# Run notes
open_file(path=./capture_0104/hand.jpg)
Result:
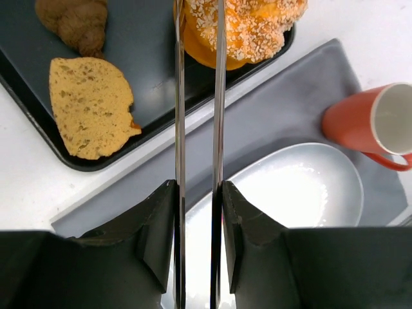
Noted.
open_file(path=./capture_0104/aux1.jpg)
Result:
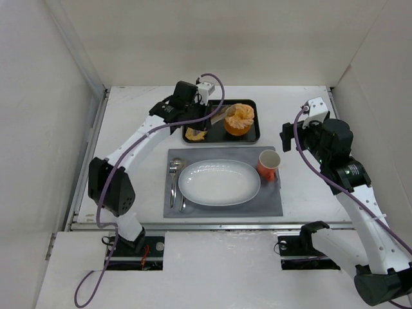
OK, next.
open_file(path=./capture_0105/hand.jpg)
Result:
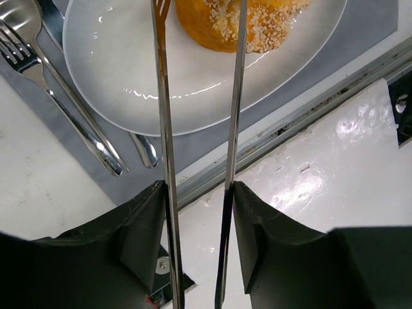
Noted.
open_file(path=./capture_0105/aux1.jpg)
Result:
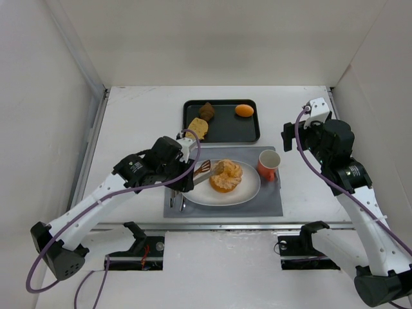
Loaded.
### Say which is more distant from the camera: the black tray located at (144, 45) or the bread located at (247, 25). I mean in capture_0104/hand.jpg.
The black tray

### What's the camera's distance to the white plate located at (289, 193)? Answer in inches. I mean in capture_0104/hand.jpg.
Roughly 14.2 inches

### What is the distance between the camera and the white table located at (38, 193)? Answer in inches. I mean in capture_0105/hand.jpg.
Roughly 11.3 inches

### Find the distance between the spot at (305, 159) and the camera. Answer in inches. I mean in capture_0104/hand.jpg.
Roughly 13.7 inches

